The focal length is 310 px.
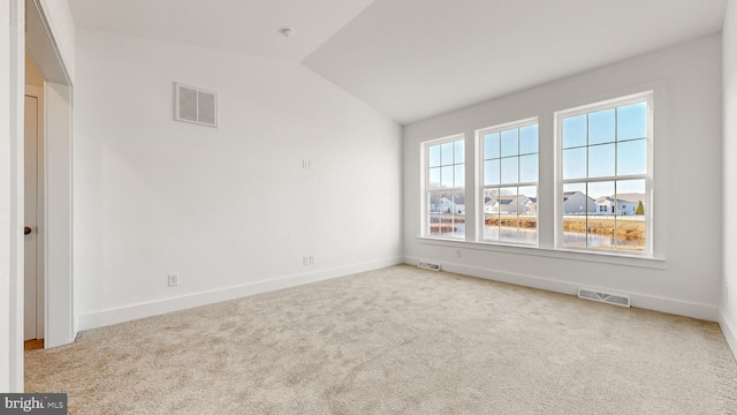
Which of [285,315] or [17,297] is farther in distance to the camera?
[285,315]

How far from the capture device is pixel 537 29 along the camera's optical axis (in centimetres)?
311

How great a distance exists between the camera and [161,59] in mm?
3260

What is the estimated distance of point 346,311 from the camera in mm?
3252

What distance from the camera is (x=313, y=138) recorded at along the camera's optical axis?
453cm

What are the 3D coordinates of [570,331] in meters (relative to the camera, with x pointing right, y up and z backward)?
(1.75, -1.07, -2.72)

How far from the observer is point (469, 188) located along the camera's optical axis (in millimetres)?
4926

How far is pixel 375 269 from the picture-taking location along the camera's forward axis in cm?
533

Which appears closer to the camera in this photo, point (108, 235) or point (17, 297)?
point (17, 297)

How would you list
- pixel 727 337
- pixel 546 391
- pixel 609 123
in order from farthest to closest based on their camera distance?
pixel 609 123 > pixel 727 337 > pixel 546 391

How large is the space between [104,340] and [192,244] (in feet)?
3.71

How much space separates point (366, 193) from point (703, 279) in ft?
13.2

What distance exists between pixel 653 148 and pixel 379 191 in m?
3.56

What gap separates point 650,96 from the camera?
332 centimetres

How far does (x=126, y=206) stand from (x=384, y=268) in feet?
12.1

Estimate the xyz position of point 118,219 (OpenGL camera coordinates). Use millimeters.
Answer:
(-2402, -116, -3020)

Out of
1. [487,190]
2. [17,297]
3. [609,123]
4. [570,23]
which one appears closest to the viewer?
[17,297]

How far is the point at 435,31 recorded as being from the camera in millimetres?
3367

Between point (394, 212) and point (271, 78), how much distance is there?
302 cm

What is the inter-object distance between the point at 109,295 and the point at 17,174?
2287 millimetres

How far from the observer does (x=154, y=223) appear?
3219 mm

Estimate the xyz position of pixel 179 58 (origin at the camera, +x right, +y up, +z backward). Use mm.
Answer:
(-2023, 1593, -3363)

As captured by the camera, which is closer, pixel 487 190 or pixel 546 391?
pixel 546 391
